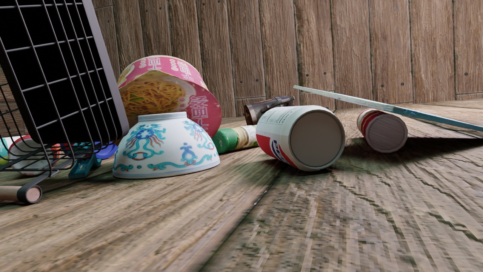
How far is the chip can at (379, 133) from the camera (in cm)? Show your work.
Opposite edges: (358, 128), (407, 128)
True size parallel to the image plane ≈ 7.7 cm
Apparent size = 407 − 358 = 49 px
Focal length ≈ 350 px
Distance = focal length × true size / apparent size = 350 × 7.7 / 49 = 55.0 cm
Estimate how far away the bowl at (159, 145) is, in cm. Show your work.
Opposite edges: (112, 169), (220, 159)
True size parallel to the image plane ≈ 14.8 cm
Apparent size = √((220 − 112)² + (169 − 159)²) = 108 px
Distance = focal length × true size / apparent size = 350 × 14.8 / 108 = 48.0 cm
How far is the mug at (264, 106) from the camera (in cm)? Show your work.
Opposite edges: (244, 115), (293, 104)
True size parallel to the image plane ≈ 12.1 cm
Apparent size = √((293 − 244)² + (115 − 104)²) = 50 px
Distance = focal length × true size / apparent size = 350 × 12.1 / 50 = 84.7 cm
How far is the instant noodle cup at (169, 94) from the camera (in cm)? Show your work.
Opposite edges: (122, 102), (218, 102)
True size parallel to the image plane ≈ 15.1 cm
Apparent size = 218 − 122 = 96 px
Distance = focal length × true size / apparent size = 350 × 15.1 / 96 = 55.1 cm
